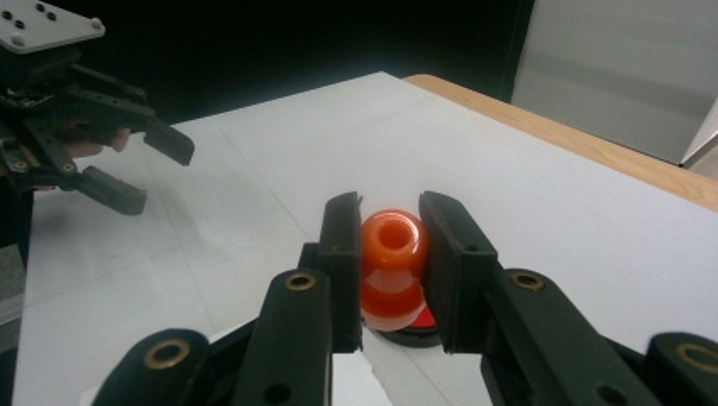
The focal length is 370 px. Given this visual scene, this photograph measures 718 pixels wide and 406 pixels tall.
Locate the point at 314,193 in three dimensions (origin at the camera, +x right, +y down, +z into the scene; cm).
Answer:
(-4.2, -0.8, 35.4)

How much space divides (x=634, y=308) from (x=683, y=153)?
153.9 centimetres

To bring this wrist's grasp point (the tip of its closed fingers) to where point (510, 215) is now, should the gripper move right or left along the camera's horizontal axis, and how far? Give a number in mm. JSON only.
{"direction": "right", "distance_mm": 123}

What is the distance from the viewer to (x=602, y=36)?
1395mm

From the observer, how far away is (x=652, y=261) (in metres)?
0.270

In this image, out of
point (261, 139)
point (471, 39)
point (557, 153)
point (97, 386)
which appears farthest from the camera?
point (471, 39)

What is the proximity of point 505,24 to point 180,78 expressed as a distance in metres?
1.242

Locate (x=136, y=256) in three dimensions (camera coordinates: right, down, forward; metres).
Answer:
(-0.178, 0.043, 0.293)

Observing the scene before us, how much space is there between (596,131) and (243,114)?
1570 millimetres

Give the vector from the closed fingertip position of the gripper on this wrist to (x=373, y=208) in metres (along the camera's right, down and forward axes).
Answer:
(0.005, -0.001, 0.219)

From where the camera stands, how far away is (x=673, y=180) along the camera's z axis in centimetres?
38.5

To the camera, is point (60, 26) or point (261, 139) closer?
point (60, 26)

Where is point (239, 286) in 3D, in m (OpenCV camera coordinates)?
(-0.086, 0.061, 0.266)

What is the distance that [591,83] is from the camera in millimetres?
1487

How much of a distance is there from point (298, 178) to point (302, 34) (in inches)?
19.45

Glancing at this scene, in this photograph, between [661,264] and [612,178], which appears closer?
[661,264]

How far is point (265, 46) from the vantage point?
69.9 cm

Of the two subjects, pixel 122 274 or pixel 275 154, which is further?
pixel 275 154

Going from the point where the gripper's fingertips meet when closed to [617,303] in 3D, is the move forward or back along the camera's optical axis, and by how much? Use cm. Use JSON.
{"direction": "forward", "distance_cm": 13.0}

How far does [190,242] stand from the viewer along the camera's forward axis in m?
0.305

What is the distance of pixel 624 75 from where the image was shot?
4.570ft

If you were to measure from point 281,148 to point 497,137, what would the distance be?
25.2cm

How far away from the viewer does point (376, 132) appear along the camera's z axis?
449 millimetres

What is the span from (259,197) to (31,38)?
0.193 metres

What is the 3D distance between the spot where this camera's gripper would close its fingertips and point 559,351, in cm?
6.5

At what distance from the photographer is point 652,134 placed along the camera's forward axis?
4.596 feet

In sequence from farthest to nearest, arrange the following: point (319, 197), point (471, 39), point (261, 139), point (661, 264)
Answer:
1. point (471, 39)
2. point (261, 139)
3. point (319, 197)
4. point (661, 264)
